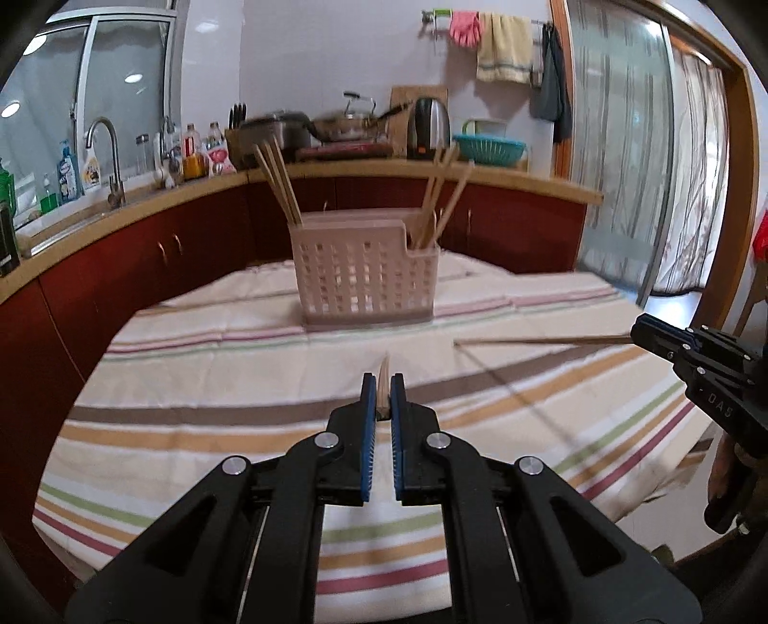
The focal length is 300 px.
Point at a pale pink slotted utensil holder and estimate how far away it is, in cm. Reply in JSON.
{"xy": [358, 274], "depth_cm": 35.8}
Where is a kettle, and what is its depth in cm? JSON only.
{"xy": [427, 122], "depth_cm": 78.3}
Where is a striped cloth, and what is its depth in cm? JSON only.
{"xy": [220, 371], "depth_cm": 32.0}
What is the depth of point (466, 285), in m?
0.510
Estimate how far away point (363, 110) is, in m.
0.888
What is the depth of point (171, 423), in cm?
24.3
